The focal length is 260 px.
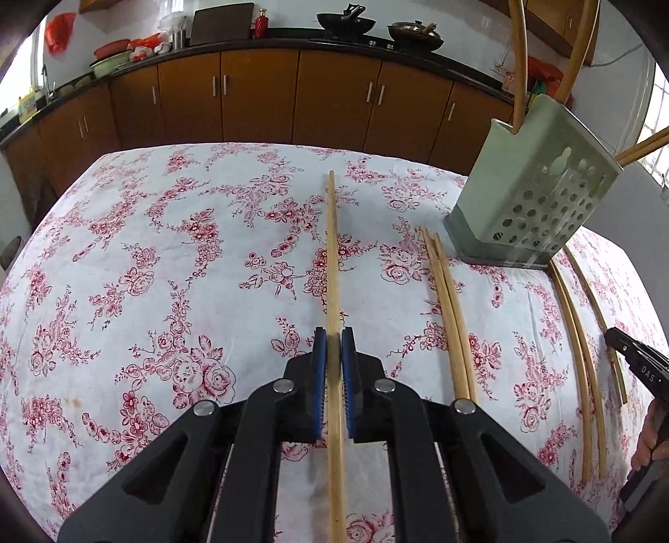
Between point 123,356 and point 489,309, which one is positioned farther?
point 489,309

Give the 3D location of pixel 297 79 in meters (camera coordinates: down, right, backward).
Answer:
(-0.897, -0.169, -0.950)

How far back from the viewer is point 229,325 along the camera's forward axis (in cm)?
12.7

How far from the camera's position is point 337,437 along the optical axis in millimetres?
98

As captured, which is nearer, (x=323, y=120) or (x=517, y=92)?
(x=517, y=92)

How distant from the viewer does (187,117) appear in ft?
3.380

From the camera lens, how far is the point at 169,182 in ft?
0.652

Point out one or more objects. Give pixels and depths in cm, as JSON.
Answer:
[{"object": "wooden chopstick", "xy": [332, 259], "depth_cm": 15.8}, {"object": "pale green perforated utensil holder", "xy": [531, 200], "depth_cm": 13.8}]

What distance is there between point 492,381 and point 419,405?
0.094 metres

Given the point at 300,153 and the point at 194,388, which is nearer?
the point at 194,388

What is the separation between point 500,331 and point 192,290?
0.202 metres

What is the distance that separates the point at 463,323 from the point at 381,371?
8.4cm

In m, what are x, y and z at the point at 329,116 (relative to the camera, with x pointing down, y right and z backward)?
(-0.767, -0.020, -1.111)

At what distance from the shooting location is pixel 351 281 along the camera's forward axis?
0.520 ft

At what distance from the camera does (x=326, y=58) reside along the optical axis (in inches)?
34.25

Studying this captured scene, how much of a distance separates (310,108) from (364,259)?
120.7cm

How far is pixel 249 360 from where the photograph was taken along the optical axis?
11.7cm

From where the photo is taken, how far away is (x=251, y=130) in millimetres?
1149
